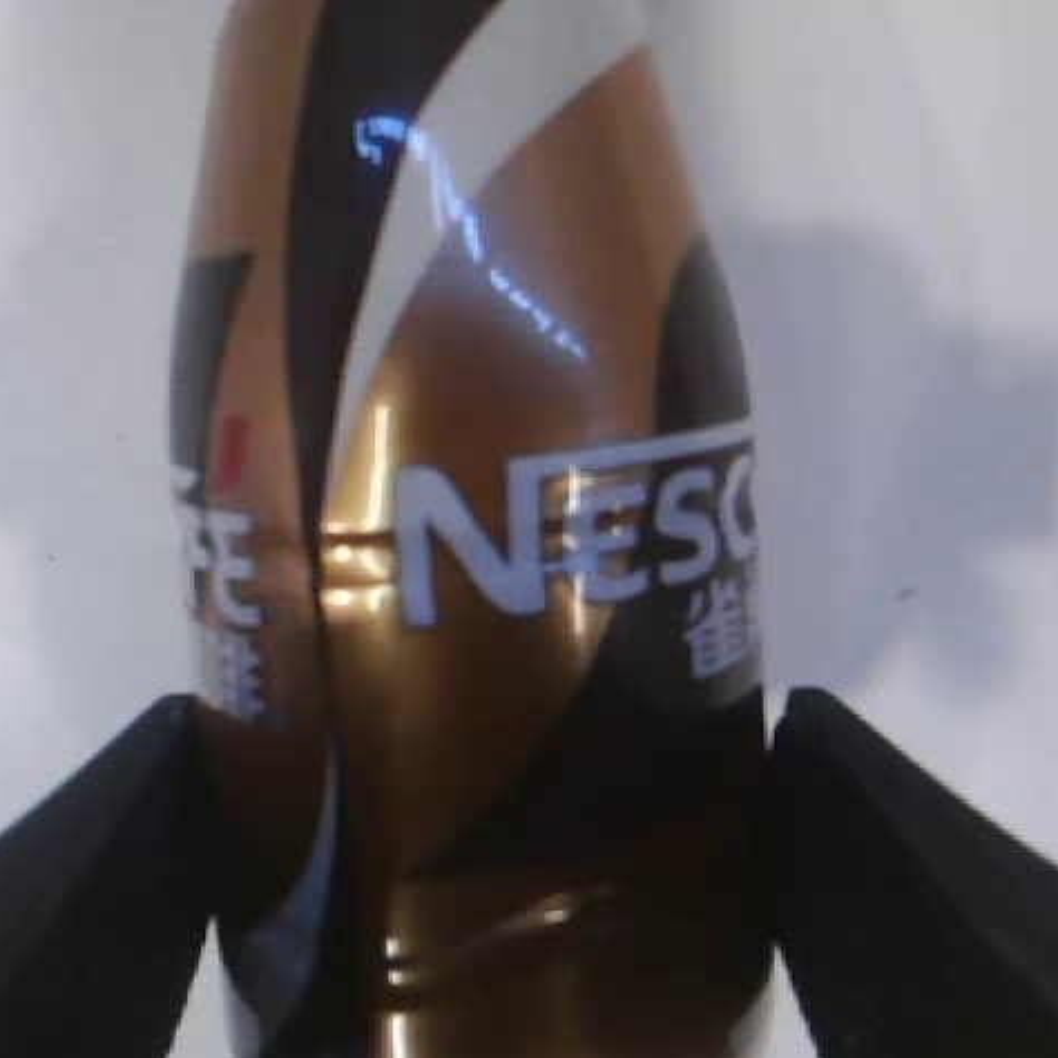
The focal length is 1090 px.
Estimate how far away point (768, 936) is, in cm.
10.6
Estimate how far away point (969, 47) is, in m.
0.13
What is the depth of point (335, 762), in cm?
9.0
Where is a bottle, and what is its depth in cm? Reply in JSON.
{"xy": [463, 447], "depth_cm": 8.6}
